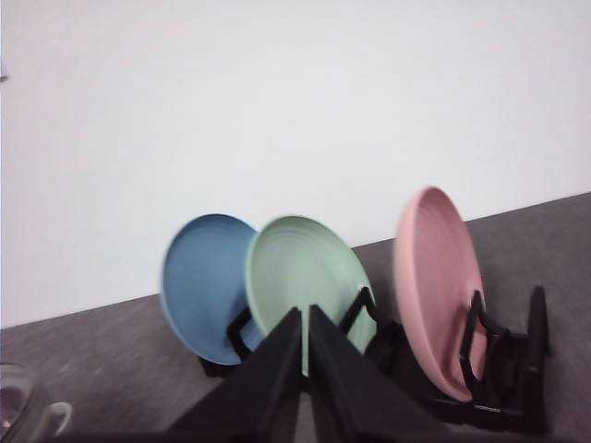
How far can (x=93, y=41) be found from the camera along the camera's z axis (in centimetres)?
70.9

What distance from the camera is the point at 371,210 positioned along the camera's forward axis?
778 mm

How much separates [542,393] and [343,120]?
509 millimetres

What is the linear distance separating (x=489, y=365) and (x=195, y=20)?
2.140 feet

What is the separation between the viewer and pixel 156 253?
0.840 metres

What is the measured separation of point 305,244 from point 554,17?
532 millimetres

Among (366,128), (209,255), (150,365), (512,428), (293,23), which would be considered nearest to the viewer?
(512,428)

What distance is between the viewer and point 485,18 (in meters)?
0.656

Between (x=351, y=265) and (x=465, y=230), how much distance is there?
0.151 m

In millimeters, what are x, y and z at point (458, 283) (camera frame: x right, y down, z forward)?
(177, 73, 480)

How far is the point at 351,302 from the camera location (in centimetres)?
53.8

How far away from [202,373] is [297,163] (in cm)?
38.4

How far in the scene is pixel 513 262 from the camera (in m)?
0.610

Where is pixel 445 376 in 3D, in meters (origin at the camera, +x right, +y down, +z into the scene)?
(0.120, 0.131, 0.354)

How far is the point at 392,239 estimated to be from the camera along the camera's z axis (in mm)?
789

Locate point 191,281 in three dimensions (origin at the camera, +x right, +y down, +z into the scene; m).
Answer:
(-0.144, 0.079, 0.538)

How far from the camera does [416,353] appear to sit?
1.121 feet

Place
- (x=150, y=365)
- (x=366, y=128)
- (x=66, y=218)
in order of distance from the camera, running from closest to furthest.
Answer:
(x=150, y=365) → (x=366, y=128) → (x=66, y=218)

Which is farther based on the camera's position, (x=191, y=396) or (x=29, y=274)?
(x=29, y=274)

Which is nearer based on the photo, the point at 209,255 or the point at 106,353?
the point at 209,255

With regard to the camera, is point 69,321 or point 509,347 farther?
point 69,321

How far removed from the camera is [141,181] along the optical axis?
2.589 feet

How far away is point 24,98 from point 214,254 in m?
0.494
